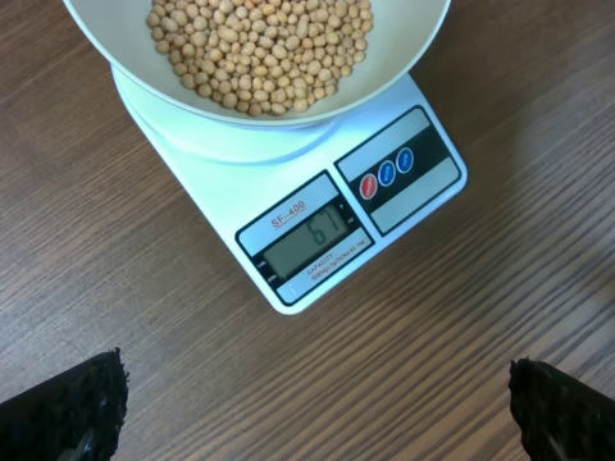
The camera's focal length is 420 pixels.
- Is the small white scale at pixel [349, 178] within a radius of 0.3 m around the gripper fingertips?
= yep
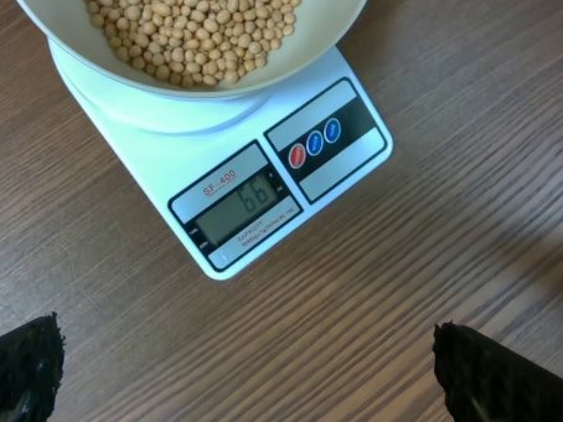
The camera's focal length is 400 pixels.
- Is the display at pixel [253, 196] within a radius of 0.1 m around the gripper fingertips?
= nope
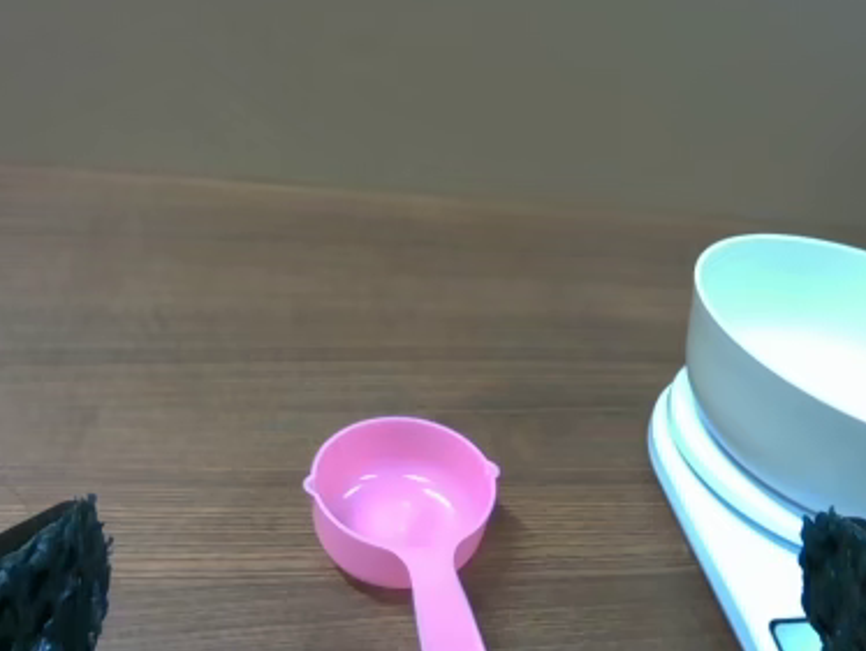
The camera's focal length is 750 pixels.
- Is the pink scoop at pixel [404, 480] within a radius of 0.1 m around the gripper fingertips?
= nope
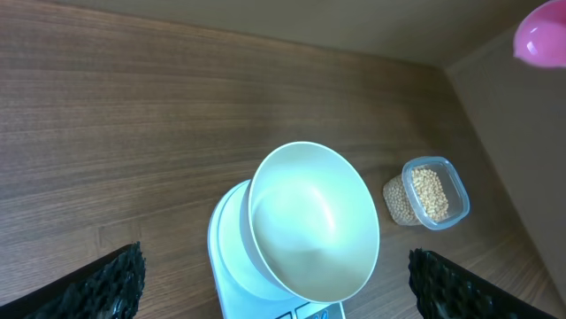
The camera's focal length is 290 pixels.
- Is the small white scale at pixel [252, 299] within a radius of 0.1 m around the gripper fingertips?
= nope
